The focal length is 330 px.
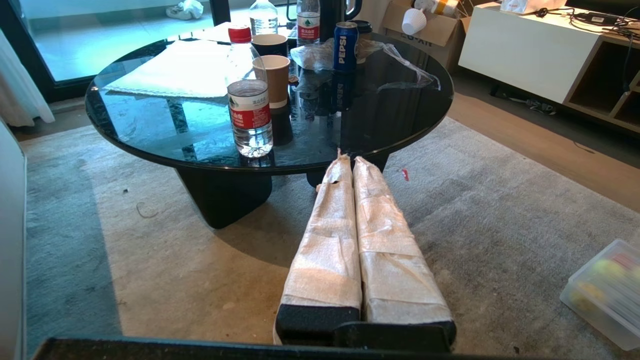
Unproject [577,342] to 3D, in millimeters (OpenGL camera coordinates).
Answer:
(609, -367, -759)

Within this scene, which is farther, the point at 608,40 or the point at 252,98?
the point at 608,40

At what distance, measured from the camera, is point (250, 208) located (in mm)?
1049

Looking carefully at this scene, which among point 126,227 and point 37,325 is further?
point 126,227

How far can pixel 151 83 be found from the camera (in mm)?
782

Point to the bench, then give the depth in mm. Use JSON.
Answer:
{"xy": [400, 134], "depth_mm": 622}

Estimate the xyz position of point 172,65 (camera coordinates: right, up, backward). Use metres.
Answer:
(-0.398, 0.326, -0.873)

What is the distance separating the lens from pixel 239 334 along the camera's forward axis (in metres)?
0.757

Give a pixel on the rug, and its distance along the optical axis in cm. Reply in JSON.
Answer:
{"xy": [149, 260], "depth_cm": 90.9}

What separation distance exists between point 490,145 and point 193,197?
1.204 meters

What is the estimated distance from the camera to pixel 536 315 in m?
0.804

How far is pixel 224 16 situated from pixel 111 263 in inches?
61.24

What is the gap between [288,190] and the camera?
3.733ft

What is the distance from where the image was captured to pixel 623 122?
4.258 ft

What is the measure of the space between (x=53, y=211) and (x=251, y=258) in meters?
0.691

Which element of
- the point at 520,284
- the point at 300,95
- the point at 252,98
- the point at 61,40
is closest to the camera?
the point at 252,98

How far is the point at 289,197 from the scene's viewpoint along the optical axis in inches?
43.60

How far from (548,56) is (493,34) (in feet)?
0.924

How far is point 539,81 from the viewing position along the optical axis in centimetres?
149.8
